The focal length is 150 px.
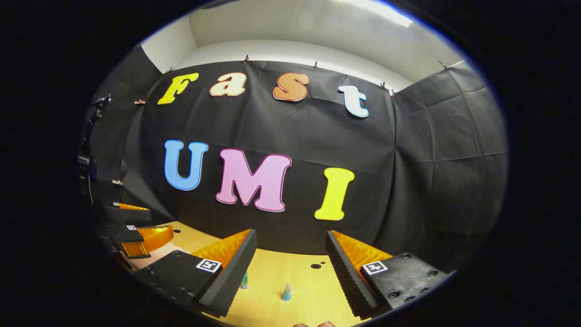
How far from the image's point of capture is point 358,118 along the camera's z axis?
72.2cm

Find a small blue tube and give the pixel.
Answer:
(287, 292)

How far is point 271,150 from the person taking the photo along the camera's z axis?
2.277 ft

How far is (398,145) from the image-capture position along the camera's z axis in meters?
0.709

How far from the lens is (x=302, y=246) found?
0.695 metres

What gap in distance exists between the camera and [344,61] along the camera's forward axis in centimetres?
83.5

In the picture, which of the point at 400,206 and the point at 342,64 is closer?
the point at 400,206

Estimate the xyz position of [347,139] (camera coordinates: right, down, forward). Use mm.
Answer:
(292, -166, 709)

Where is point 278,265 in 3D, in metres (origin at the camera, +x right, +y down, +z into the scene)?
(-0.066, 0.568, 0.582)

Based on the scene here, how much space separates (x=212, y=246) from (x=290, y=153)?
627 millimetres

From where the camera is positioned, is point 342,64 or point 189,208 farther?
point 342,64

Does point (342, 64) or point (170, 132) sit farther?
point (342, 64)

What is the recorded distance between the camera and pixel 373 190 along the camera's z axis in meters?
0.697

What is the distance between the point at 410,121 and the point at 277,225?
1069 millimetres

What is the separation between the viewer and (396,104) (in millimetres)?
750

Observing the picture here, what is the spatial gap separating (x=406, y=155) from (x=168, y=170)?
4.715 feet

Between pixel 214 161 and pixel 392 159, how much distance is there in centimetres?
100.9

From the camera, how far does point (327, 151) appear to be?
70.2 centimetres
